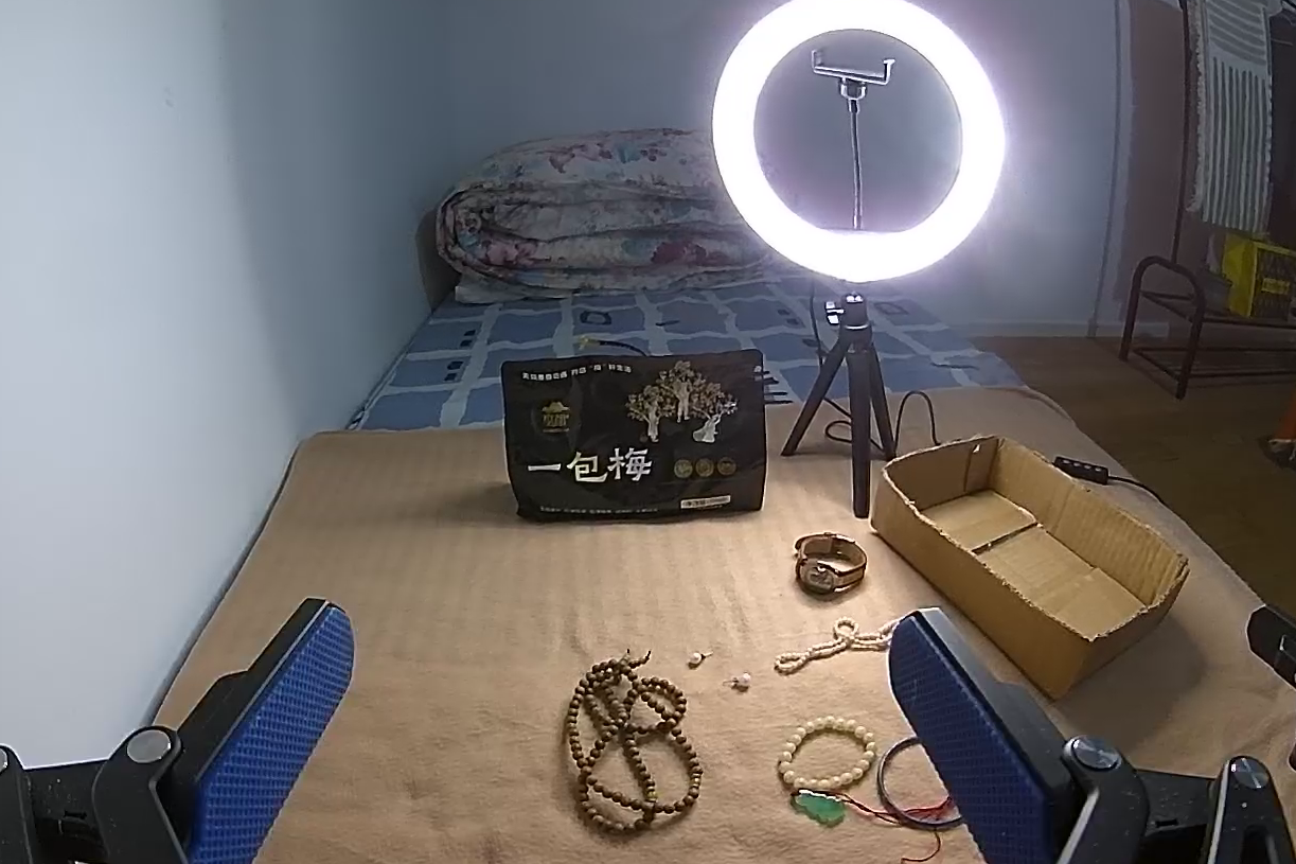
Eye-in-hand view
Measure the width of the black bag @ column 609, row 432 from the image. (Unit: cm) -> I'd estimate 14.8cm.
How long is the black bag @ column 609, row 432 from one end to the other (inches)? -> Estimated 9.2in.
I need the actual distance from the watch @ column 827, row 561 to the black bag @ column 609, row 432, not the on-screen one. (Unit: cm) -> That's roughly 22.2cm.
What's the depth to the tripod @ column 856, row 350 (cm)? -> Its depth is about 58.2cm.
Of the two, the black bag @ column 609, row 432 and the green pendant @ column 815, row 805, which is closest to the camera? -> That's the green pendant.
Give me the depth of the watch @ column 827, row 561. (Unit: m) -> Roughly 0.525m from the viewpoint.
